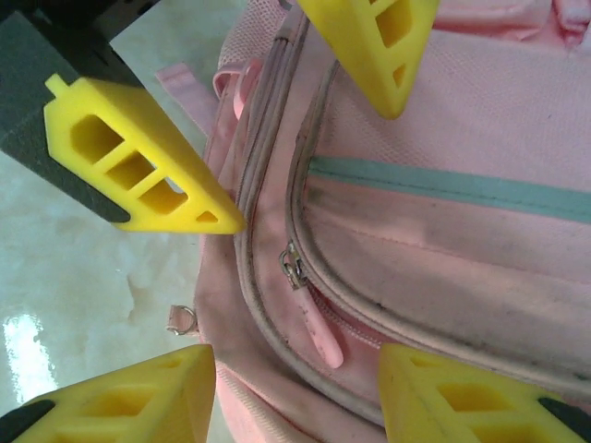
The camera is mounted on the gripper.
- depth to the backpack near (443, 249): 119mm
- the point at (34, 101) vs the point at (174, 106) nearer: the point at (34, 101)
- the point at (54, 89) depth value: 80mm
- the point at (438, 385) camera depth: 69mm
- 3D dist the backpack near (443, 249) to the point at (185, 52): 268mm
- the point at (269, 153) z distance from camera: 171mm
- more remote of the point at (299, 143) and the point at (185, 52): the point at (185, 52)
